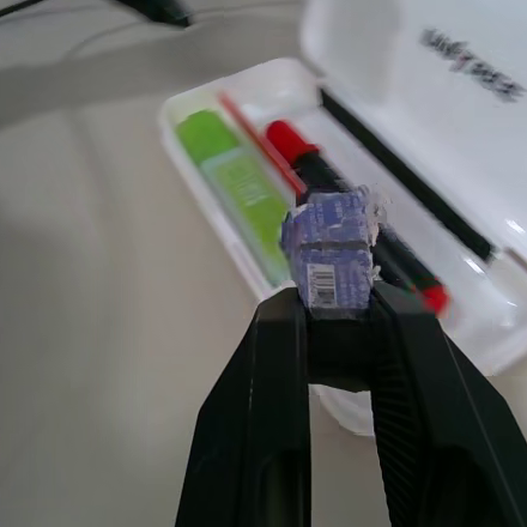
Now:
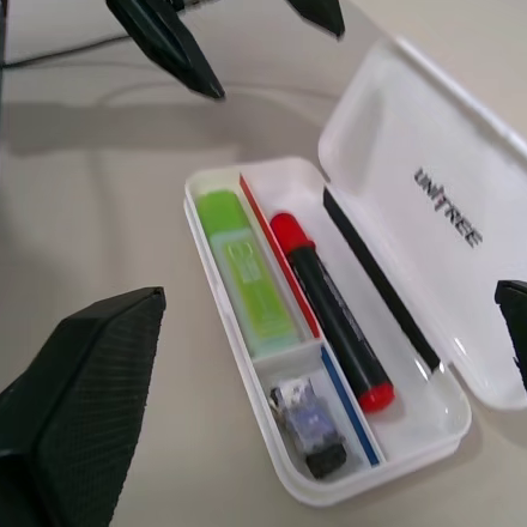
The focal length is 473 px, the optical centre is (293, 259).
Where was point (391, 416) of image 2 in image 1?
[448, 321]
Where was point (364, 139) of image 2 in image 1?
[354, 15]
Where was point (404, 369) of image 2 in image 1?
[452, 267]
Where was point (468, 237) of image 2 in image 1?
[507, 92]
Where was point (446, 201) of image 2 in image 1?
[471, 58]
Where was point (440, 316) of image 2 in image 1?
[483, 198]
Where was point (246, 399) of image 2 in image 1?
hidden
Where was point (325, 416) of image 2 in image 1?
hidden
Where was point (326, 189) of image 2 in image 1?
[320, 88]
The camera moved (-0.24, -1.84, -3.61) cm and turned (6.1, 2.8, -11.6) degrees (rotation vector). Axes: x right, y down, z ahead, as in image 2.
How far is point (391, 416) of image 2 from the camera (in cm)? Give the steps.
Match in image 1: (448, 321)
Lens distortion: small
Without the rotation = (448, 321) rotated by (-6.1, -2.8, 11.6) degrees = (405, 400)
Shift in y = 400 - 416 = -16 px
Pixels from centre = 400 - 259 = 141 px
Depth = (focal length * move down - pixels from centre * move ahead) / shift = (473 * (-1.84) - 141 * (-3.61)) / (-16) = (-870.32 - (-509.01)) / (-16) = -361.31 / (-16) = 22.6 cm
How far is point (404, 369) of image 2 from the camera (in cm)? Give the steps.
Match in image 1: (452, 267)
Lens distortion: small
Without the rotation = (452, 267) rotated by (-6.1, -2.8, 11.6) degrees = (419, 346)
Shift in y = 346 - 369 = -23 px
Pixels from centre = 346 - 259 = 87 px
Depth = (focal length * move down - pixels from centre * move ahead) / shift = (473 * (-1.84) - 87 * (-3.61)) / (-23) = (-870.32 - (-314.07)) / (-23) = -556.25 / (-23) = 24.2 cm
